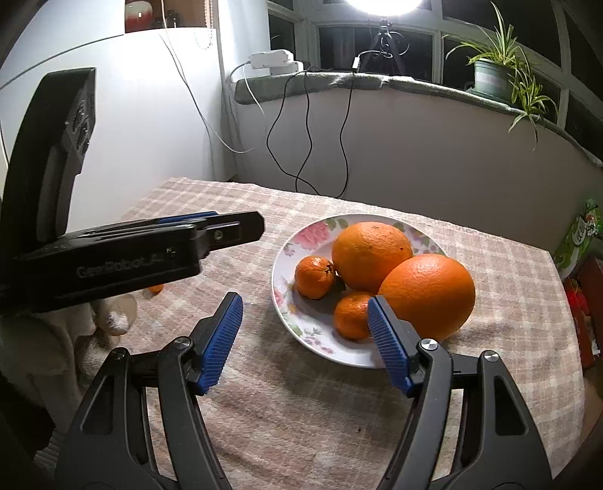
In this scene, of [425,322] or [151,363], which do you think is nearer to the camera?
[151,363]

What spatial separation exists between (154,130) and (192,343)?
0.553 m

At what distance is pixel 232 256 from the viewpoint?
10.81 inches

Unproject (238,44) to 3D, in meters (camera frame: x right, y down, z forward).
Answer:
(-0.213, -0.637, 0.545)

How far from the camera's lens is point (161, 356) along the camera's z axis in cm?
6.4

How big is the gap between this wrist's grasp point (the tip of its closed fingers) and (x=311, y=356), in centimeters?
7.6

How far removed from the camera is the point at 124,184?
391 millimetres

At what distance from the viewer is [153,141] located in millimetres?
433

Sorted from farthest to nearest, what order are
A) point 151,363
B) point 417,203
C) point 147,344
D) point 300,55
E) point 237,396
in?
point 300,55 → point 417,203 → point 147,344 → point 237,396 → point 151,363

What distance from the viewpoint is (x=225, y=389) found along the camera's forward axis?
14.9 centimetres

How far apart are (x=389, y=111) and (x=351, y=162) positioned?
176 mm

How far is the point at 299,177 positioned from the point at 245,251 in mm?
437

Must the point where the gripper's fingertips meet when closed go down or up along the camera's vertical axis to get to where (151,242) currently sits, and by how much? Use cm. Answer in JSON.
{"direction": "up", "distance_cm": 3.5}

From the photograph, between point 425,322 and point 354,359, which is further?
point 354,359

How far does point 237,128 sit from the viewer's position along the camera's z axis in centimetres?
65.9

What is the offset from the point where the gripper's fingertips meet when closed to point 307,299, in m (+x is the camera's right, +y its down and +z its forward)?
(0.003, 0.018, 0.074)

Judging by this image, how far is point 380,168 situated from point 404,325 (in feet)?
1.827

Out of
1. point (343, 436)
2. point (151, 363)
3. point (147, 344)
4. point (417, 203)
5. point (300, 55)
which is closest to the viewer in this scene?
point (151, 363)

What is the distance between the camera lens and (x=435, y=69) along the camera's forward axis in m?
0.825

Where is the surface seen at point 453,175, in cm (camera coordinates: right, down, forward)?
(38.9, -16.1, 49.5)

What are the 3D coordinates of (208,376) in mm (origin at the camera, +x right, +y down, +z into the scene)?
(-33, 48, 66)

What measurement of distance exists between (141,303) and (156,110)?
1.489 ft

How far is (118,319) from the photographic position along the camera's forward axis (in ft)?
0.282

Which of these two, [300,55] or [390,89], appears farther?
[300,55]

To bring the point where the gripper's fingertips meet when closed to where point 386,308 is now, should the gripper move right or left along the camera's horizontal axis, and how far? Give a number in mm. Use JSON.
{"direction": "right", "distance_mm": 38}

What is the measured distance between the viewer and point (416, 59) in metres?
0.860

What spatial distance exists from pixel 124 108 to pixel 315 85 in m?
0.452
